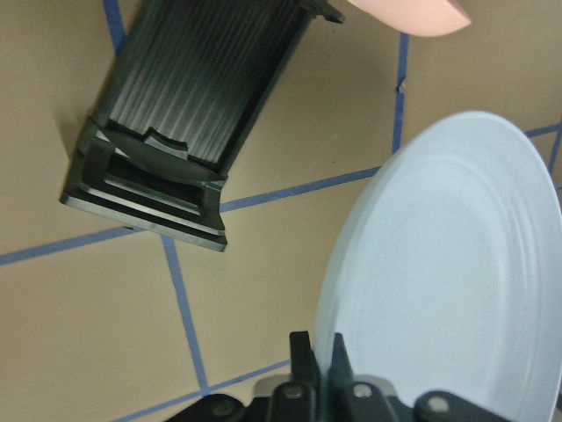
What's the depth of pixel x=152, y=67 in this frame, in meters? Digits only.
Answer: 0.295
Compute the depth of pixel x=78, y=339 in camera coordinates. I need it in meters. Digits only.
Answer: 0.385
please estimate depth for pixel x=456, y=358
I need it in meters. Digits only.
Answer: 0.223
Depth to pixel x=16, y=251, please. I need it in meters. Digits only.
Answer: 0.328
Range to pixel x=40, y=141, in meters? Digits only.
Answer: 0.298
